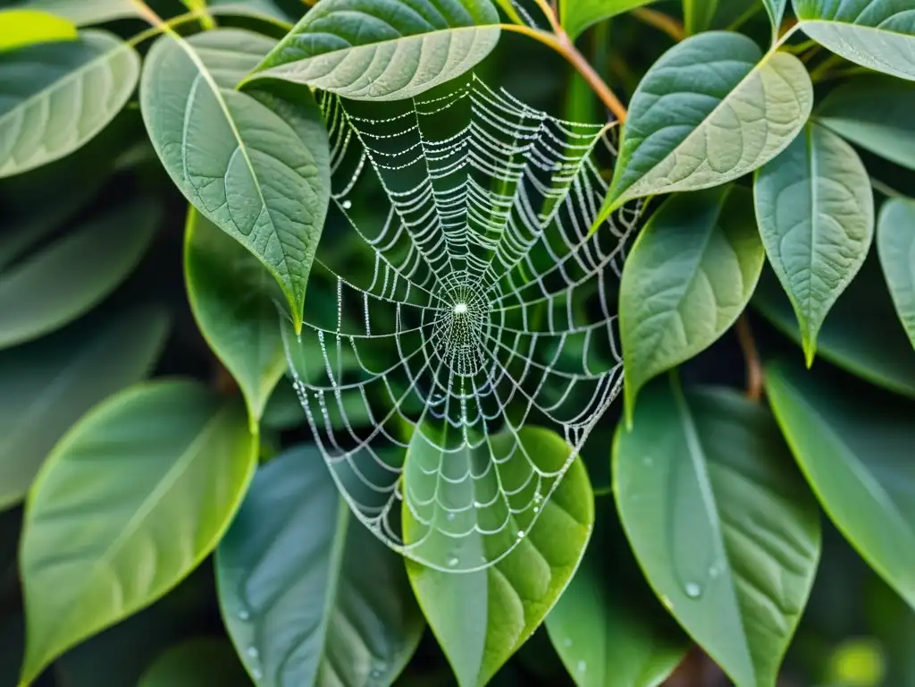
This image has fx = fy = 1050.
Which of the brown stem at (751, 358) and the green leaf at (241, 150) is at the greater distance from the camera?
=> brown stem
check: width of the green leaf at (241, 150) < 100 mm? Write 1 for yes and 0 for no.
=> 1
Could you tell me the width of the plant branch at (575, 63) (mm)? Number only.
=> 5
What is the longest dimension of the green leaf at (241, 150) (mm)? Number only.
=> 97
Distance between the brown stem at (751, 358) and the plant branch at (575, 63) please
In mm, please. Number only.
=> 129
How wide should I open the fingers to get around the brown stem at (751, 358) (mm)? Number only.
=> 6
